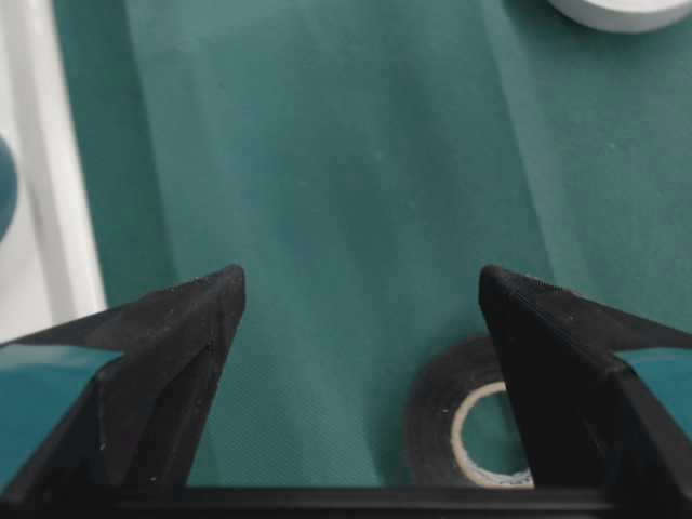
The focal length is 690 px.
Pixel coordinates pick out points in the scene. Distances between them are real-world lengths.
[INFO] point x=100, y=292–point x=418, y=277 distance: 0.11 m
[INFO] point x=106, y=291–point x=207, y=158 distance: 0.07 m
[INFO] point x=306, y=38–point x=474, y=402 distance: 0.15 m
